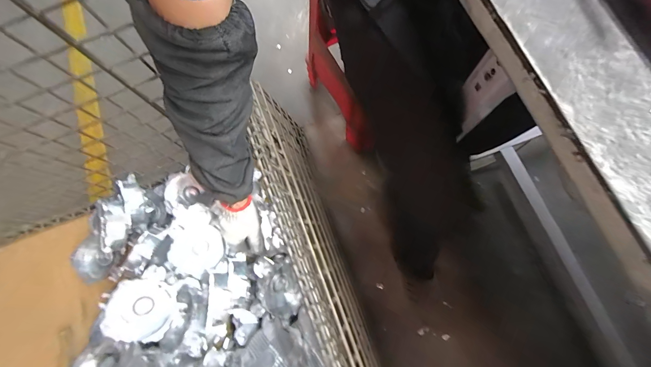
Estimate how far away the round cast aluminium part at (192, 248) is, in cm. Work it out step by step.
Edges: (167, 253), (224, 253)
Actual size ≈ 15.3 cm
Size in pixels = 224 − 167 = 57 px
Focal length ≈ 280 px
Depth = focal length × actual size / size in pixels = 280 × 15.3 / 57 = 75.2 cm
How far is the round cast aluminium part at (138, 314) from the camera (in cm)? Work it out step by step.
Edges: (103, 310), (176, 310)
Actual size ≈ 16.0 cm
Size in pixels = 176 − 103 = 73 px
Depth = focal length × actual size / size in pixels = 280 × 16.0 / 73 = 61.4 cm
